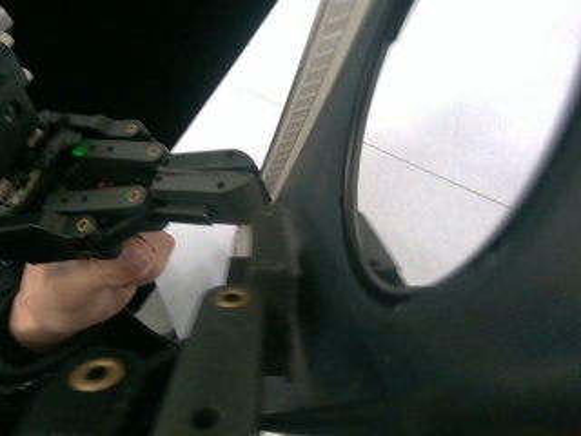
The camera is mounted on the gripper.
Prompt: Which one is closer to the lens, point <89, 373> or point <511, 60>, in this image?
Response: It's point <89, 373>.

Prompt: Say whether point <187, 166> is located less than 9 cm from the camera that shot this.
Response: No

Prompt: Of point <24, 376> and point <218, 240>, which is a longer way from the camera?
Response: Point <218, 240>, by depth.

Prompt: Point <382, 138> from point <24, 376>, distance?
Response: Roughly 25.6 cm in a straight line.

